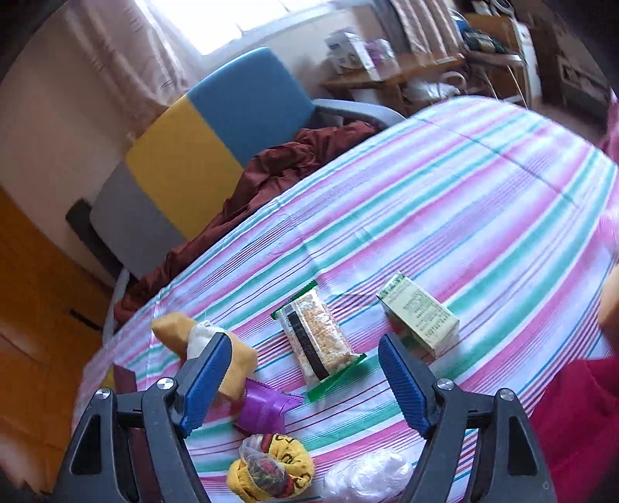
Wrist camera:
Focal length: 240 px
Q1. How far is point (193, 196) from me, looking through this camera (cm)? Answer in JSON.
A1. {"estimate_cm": 85.5}

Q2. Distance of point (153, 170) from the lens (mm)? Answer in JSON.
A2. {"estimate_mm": 764}

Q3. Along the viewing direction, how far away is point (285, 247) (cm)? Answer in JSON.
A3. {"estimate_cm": 34.2}

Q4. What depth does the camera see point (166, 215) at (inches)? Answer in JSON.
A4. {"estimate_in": 34.1}

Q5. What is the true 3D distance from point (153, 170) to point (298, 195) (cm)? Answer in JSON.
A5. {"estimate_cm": 75.3}

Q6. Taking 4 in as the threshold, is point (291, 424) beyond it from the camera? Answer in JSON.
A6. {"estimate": true}

